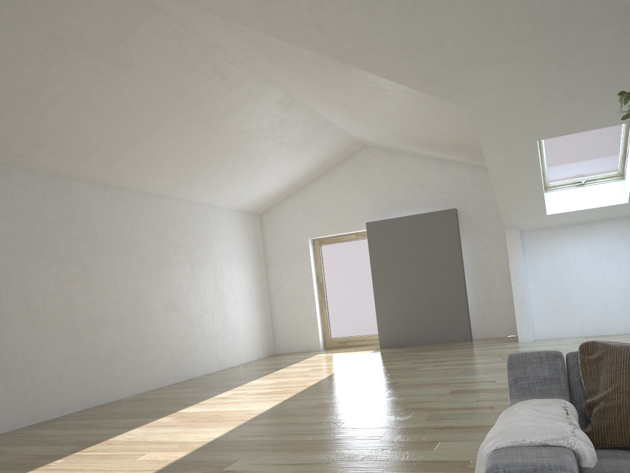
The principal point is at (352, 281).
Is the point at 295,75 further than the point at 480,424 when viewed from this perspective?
Yes

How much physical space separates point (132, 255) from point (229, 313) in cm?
238

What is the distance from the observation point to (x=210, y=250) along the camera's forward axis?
910 centimetres

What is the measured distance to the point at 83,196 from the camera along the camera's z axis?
22.1 feet

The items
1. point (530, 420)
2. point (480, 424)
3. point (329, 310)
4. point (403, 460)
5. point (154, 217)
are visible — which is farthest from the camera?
point (329, 310)

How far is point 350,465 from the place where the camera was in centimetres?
315

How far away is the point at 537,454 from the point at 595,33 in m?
4.61

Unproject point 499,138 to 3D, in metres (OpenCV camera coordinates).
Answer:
(1.66, -1.62, 6.18)

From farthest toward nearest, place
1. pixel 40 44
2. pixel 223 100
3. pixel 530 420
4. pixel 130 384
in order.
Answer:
pixel 130 384 → pixel 223 100 → pixel 40 44 → pixel 530 420

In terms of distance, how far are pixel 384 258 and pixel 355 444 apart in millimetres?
6229

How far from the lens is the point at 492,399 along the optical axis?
4486 mm

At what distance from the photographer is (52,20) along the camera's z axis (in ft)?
14.5

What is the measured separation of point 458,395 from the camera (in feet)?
15.8

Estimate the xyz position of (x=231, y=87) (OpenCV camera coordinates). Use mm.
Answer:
(-1426, -2281, 6425)

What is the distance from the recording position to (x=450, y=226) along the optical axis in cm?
920

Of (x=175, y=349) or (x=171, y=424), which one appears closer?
(x=171, y=424)

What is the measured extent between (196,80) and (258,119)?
147 centimetres

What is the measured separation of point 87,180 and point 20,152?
1.09 metres

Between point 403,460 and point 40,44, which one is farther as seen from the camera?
point 40,44

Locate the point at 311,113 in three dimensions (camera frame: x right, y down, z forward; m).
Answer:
(-0.60, -2.44, 7.90)

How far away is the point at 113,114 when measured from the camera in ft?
19.3

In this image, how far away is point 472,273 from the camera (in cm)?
939

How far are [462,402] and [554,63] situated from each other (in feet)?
10.6
